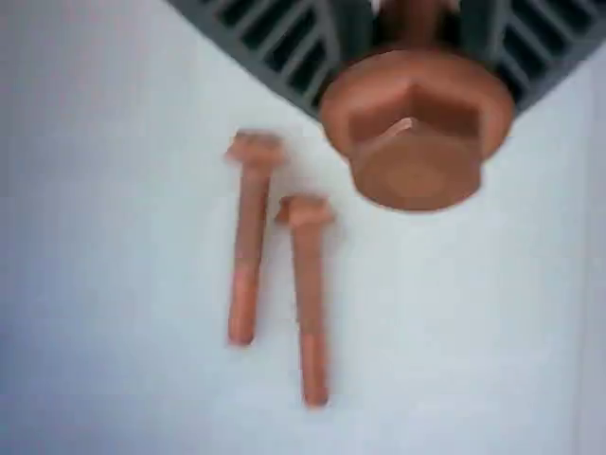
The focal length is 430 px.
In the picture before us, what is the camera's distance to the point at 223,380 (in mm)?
272

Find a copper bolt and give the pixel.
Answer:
(417,133)

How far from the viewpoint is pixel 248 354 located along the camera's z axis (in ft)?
0.904

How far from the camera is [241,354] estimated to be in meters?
0.275
